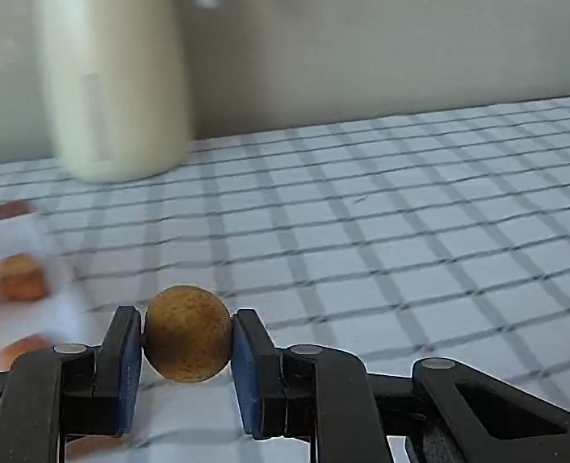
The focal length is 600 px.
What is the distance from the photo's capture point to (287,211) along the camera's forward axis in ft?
1.570

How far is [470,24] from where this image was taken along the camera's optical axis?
69.7 centimetres

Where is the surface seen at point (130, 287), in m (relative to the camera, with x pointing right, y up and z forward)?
(-0.099, -0.037, 0.383)

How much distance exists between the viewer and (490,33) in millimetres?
706

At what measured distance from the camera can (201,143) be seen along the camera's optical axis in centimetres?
65.5

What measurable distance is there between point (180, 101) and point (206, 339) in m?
0.468

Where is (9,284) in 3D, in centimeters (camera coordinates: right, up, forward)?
(-17.3, -3.6, 35.6)

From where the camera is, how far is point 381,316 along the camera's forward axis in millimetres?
339

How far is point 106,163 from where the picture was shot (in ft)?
1.774

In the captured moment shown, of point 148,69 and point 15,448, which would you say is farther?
point 148,69

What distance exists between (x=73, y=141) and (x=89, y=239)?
13.6 cm

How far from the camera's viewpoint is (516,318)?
0.324m

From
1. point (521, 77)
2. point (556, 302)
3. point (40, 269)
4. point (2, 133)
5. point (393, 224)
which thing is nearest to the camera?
point (556, 302)

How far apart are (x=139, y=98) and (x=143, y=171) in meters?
0.070

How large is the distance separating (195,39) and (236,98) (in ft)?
0.270

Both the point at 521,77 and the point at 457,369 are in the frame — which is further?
the point at 521,77

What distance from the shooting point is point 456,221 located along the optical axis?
441 millimetres

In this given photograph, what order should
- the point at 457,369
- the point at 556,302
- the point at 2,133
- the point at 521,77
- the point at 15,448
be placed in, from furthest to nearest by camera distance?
1. the point at 521,77
2. the point at 2,133
3. the point at 556,302
4. the point at 457,369
5. the point at 15,448

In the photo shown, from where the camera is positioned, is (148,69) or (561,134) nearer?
(148,69)

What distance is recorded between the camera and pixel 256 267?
40.1cm

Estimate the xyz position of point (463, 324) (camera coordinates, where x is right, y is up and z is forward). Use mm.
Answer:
(100, -52, 324)

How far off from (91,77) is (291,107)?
0.264 m

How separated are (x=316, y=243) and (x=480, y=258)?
115 millimetres
